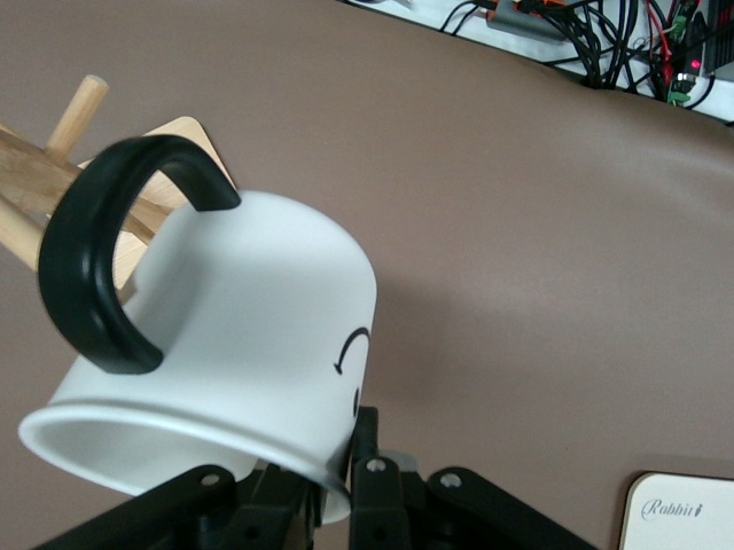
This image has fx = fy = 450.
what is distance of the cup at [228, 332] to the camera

0.115 m

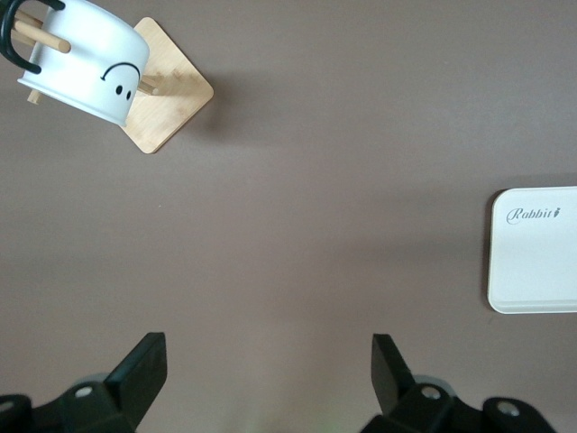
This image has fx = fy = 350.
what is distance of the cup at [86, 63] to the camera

0.303 m

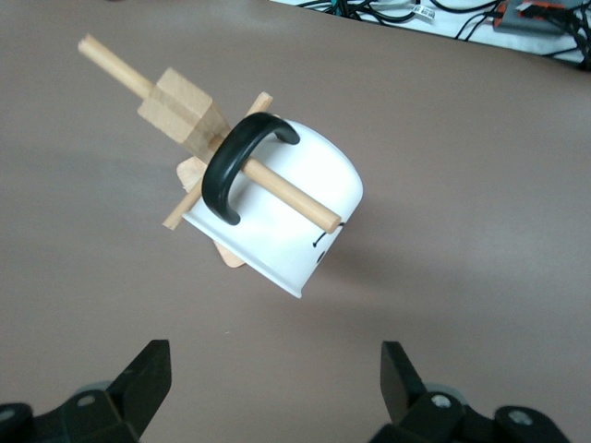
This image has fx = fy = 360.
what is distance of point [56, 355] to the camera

0.488 m

